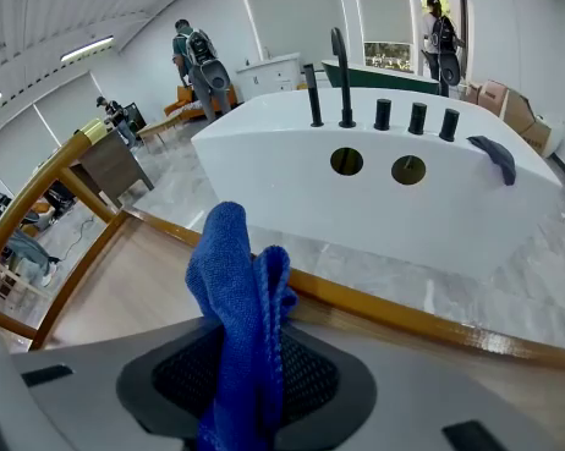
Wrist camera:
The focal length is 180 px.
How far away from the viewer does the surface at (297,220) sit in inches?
36.1 inches
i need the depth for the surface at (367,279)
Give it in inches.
31.2 inches
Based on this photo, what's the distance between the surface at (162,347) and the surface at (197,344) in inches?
0.6 inches
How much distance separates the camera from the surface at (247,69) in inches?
95.9 inches
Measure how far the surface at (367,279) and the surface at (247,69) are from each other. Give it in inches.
130.9 inches
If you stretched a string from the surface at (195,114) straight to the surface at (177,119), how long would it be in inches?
38.4 inches
